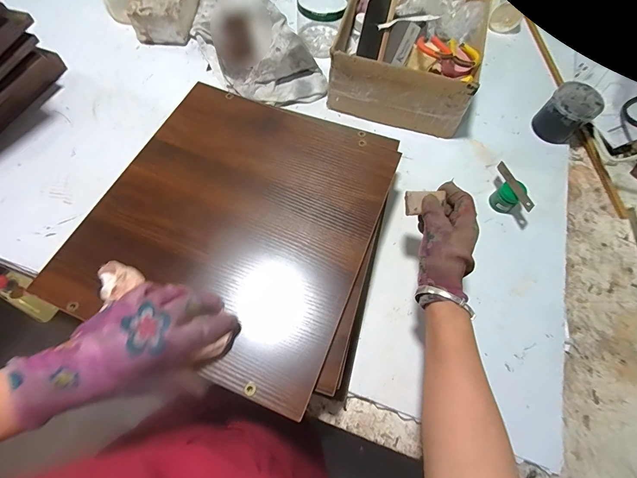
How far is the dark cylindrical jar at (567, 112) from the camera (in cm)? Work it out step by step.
Edges: (538, 137), (593, 87)
Physical size: about 14.0 cm
Size in the image = sqrt((593 - 538)^2 + (137 - 87)^2) = 74 px
Focal length: about 320 px
Distance = focal length * physical size / size in the image = 320 * 14.0 / 74 = 60.5 cm
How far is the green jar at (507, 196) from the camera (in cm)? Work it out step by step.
Edges: (521, 182), (494, 210)
Physical size: about 6.7 cm
Size in the image = sqrt((521 - 494)^2 + (210 - 182)^2) = 39 px
Distance = focal length * physical size / size in the image = 320 * 6.7 / 39 = 55.0 cm
